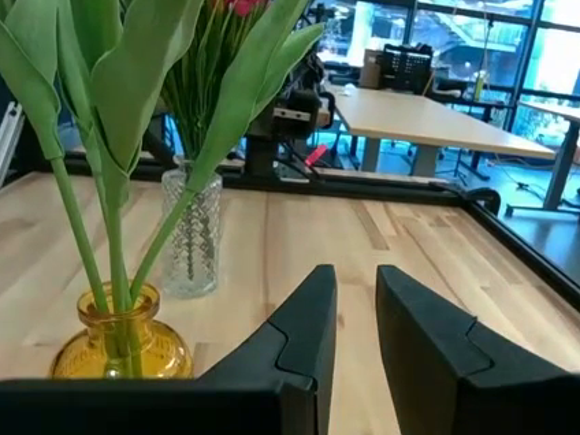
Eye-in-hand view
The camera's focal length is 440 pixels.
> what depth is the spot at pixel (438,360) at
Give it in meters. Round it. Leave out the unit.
0.06
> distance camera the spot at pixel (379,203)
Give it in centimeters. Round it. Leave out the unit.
76
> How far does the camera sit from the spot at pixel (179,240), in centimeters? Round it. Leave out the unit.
42
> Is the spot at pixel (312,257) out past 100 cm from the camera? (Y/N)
N
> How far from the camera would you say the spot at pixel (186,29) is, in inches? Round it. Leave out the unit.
7
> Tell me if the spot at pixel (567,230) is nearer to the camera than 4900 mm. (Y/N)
Y
